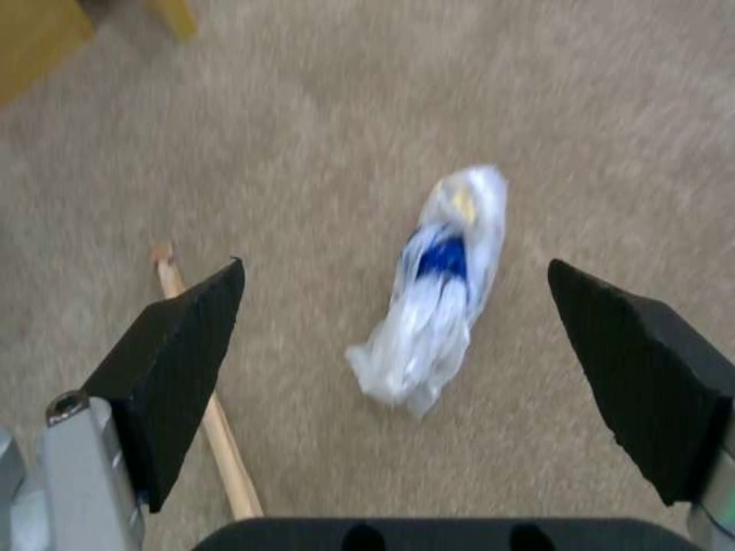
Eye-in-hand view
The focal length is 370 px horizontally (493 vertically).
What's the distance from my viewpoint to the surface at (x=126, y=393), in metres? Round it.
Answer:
0.07 metres.
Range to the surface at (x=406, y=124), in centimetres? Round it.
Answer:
39 centimetres.
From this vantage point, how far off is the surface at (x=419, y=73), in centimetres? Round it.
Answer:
41 centimetres.
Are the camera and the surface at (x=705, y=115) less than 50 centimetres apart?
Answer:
Yes.
